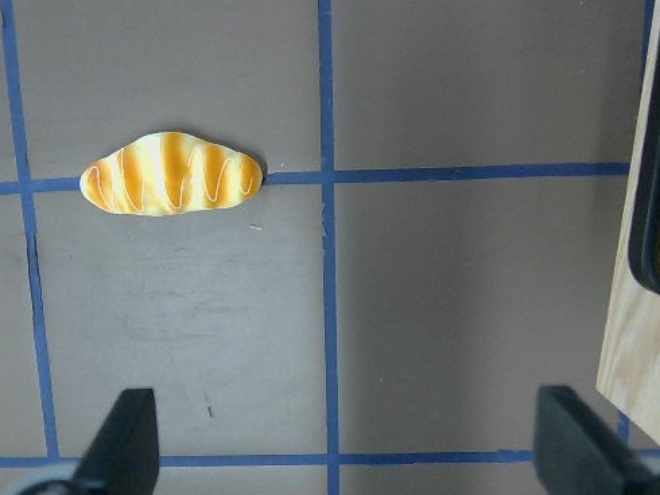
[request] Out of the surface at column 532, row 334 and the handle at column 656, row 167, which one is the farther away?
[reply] The surface at column 532, row 334
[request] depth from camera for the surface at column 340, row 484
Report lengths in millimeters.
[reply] Roughly 539 millimetres
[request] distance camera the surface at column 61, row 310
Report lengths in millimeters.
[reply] Roughly 507 millimetres
